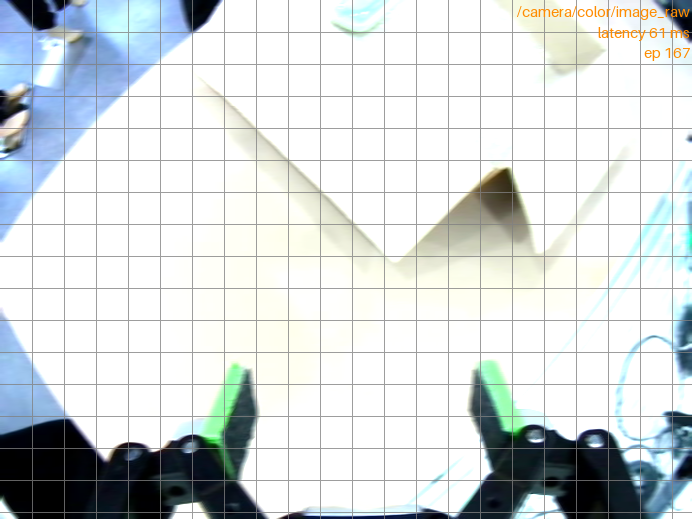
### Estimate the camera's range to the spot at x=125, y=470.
Approx. 8 cm

